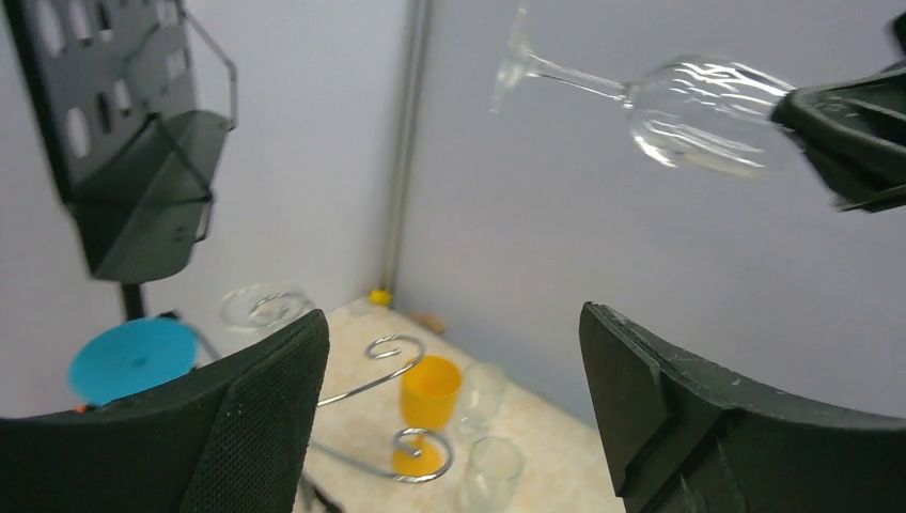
I'm aiming for the blue disc seen at <137, 357>: left or right from here?

From what I can see, left.

Distance the end effector must still advance to draw level with the blue disc seen at <137, 357> (cm)?

The blue disc seen at <137, 357>: 6.8 cm.

